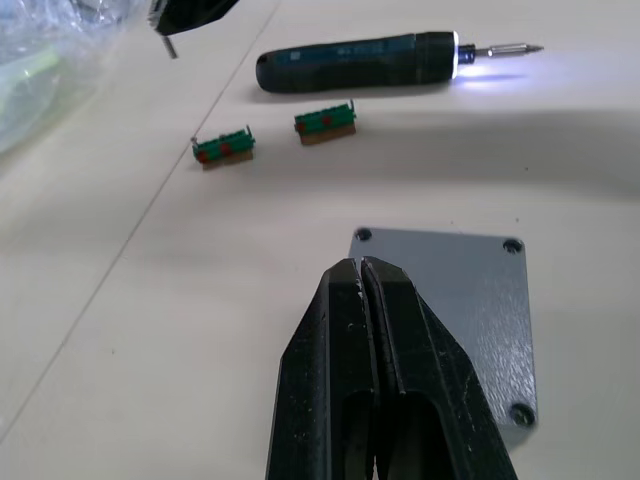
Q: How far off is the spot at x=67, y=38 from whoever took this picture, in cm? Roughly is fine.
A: Roughly 38 centimetres.
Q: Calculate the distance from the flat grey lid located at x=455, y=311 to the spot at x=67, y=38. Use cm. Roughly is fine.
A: Roughly 45 centimetres.
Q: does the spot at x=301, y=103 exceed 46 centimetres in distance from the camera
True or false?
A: False.
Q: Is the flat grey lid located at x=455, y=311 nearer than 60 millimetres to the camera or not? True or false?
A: False.
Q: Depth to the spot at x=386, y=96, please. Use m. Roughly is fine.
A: Roughly 0.32 metres.
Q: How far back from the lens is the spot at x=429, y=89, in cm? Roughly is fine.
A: Roughly 31 centimetres.
